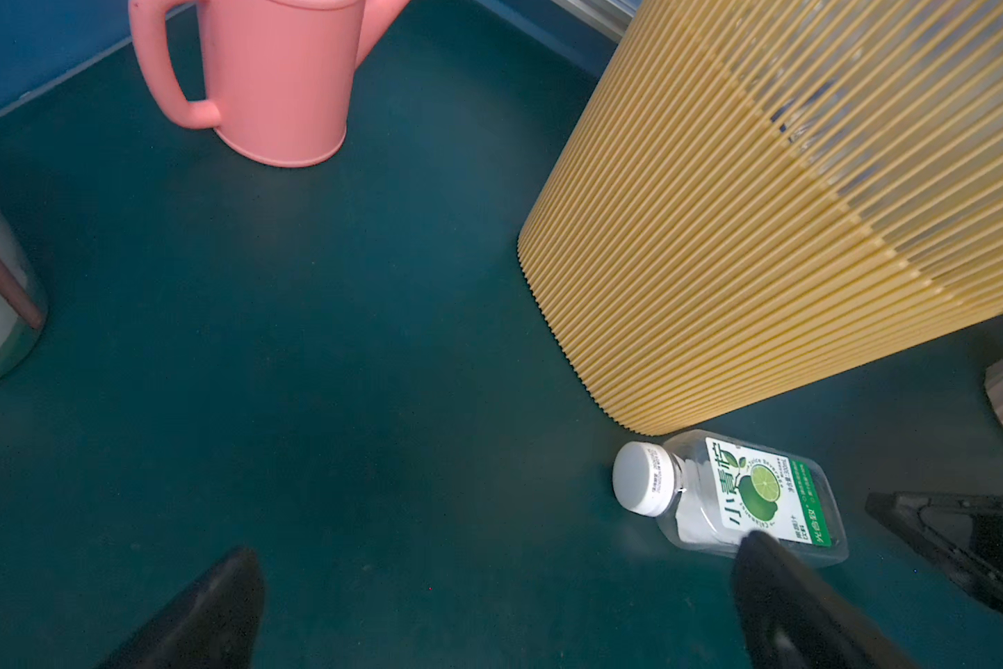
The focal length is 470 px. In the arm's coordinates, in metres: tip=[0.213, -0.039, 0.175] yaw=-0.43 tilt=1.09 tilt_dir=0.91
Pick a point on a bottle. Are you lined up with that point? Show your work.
Bottle: at (719, 487)
Where the gripper would land if it went straight down: (344, 601)
Error right in the image ≈ 0.207 m
Error up in the image ≈ 0.053 m
Image right, in the arm's axes = (cos(yaw), sin(yaw)) = (cos(-0.43), sin(-0.43)) = (0.909, -0.417)
Image up, in the arm's axes = (-sin(yaw), cos(yaw)) = (0.417, 0.909)
Move = error right × image right + error up × image up = 0.207 × (0.909, -0.417) + 0.053 × (0.417, 0.909) = (0.210, -0.038) m
Target = tip + move = (0.213, -0.039) + (0.210, -0.038) = (0.423, -0.077) m
Distance to move = √(0.210² + (-0.038)²) = 0.213 m
Lined up (within 0.02 m)? 0.213 ≥ 0.02, so no
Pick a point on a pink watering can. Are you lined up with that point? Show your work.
Pink watering can: at (297, 15)
Where the gripper would land if it went straight down: (344, 601)
Error right in the image ≈ -0.079 m
Error up in the image ≈ 0.247 m
Image right, in the arm's axes = (cos(yaw), sin(yaw)) = (cos(-0.43), sin(-0.43)) = (0.909, -0.417)
Image up, in the arm's axes = (-sin(yaw), cos(yaw)) = (0.417, 0.909)
Move = error right × image right + error up × image up = -0.079 × (0.909, -0.417) + 0.247 × (0.417, 0.909) = (0.031, 0.257) m
Target = tip + move = (0.213, -0.039) + (0.031, 0.257) = (0.244, 0.218) m
Distance to move = √(0.031² + 0.257²) = 0.259 m
Lined up (within 0.02 m)? 0.259 ≥ 0.02, so no
